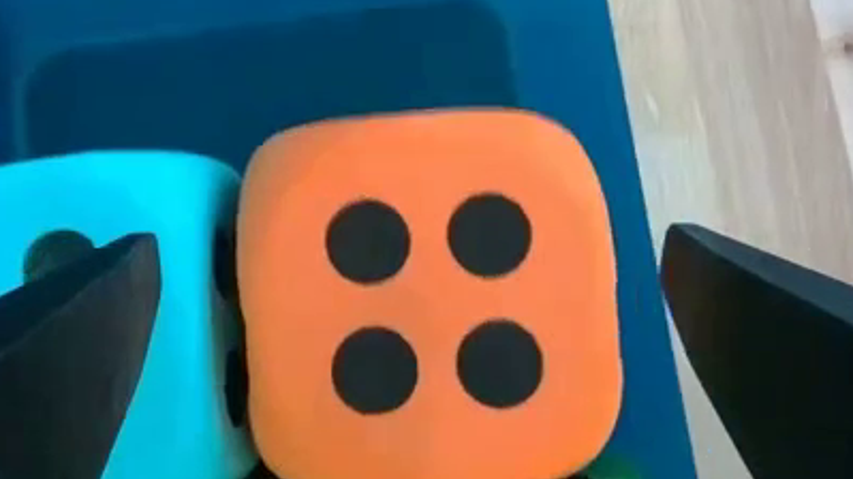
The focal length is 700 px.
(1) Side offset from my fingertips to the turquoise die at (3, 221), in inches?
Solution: 3.4 in left.
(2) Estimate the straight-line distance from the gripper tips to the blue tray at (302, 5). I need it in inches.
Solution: 5.7 in.
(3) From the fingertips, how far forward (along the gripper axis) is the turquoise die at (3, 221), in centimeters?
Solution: 3.5 cm.
